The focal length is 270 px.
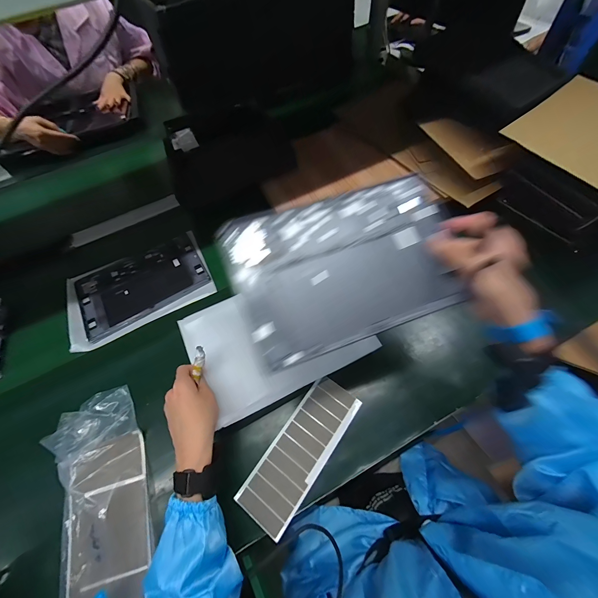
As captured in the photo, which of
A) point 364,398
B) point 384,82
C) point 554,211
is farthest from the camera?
point 384,82

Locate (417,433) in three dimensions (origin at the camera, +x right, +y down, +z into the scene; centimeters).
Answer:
(18.0, 20.3, 41.7)

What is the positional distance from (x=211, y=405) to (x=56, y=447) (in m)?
0.23

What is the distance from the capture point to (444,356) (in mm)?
465

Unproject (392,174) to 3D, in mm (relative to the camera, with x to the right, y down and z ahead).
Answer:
(216, -289, 639)

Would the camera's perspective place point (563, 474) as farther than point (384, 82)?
No

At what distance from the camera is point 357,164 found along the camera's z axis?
0.68m

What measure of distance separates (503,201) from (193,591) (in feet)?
2.66

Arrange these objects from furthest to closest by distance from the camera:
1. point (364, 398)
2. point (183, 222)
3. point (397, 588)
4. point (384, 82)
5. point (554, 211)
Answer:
point (384, 82) → point (183, 222) → point (554, 211) → point (364, 398) → point (397, 588)

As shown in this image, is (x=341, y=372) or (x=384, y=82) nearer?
(x=341, y=372)

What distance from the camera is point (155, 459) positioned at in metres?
0.43

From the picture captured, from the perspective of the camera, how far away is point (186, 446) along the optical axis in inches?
13.58

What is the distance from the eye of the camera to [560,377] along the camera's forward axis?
0.30m

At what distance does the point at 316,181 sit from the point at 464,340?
0.46 metres

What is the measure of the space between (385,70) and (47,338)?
1.31m

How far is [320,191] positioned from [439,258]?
1.280 ft

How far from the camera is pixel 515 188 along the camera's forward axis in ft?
1.82

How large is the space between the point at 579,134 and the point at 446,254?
56.0 cm

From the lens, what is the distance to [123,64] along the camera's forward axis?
1007 millimetres

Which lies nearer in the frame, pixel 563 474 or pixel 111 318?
pixel 563 474

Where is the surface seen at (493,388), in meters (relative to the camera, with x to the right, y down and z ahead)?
(0.295, 0.136, 0.415)

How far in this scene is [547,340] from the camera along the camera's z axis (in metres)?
0.29

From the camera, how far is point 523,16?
1.13 metres
